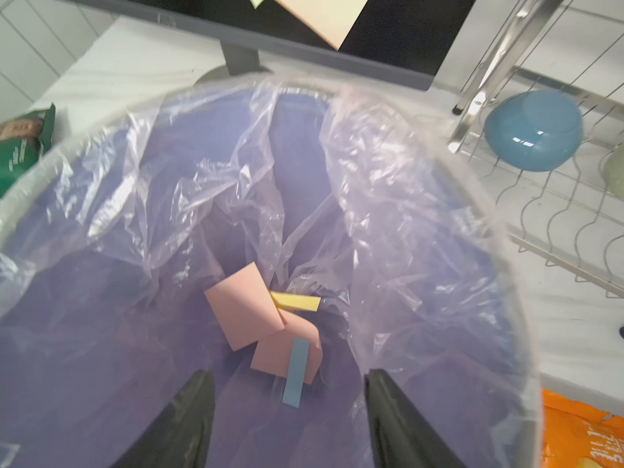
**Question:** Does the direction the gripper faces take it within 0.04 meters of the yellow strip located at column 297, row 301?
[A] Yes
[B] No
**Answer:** B

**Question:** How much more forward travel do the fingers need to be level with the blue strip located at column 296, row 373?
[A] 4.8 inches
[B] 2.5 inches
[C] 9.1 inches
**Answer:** A

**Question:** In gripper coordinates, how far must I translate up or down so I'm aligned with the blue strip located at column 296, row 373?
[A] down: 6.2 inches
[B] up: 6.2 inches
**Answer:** A

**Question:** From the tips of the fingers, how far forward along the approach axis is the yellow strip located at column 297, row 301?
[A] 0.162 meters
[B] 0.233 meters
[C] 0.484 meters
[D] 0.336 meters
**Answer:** A

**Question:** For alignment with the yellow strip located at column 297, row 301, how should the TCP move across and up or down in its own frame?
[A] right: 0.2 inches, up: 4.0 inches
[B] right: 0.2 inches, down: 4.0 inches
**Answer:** B

